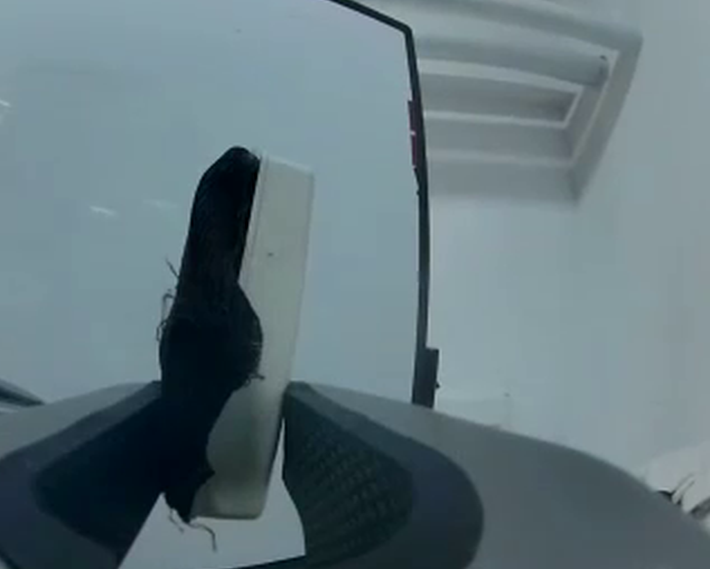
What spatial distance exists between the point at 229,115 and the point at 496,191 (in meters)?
1.272

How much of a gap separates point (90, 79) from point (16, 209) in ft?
0.588

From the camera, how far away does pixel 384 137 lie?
1.717 feet

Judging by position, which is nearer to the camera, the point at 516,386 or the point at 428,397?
the point at 428,397

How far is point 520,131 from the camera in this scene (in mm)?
1421

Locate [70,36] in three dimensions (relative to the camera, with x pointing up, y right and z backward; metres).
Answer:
(0.296, -0.319, -0.236)

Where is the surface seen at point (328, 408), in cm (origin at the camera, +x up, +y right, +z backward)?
(-3.2, -0.6, -8.8)

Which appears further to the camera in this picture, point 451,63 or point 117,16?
point 451,63

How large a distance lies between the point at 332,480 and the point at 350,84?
54.1 cm

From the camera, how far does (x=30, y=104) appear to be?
22.1 centimetres

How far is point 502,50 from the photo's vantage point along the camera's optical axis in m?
1.065

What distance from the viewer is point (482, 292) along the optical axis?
136.4cm

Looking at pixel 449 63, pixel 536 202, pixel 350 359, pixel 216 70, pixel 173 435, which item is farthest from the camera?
pixel 536 202

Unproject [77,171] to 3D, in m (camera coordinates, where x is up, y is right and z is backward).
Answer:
(0.117, -0.292, -0.265)

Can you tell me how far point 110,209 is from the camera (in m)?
0.293

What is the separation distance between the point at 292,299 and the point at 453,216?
136.1 cm

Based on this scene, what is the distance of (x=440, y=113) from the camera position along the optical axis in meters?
1.376

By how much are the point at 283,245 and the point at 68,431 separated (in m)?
0.074

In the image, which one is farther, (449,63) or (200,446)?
(449,63)

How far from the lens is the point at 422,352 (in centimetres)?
55.7

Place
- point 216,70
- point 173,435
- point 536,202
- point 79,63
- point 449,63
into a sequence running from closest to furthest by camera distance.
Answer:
point 173,435 < point 79,63 < point 216,70 < point 449,63 < point 536,202

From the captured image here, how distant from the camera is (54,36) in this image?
0.224 m

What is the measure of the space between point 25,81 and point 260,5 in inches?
13.94
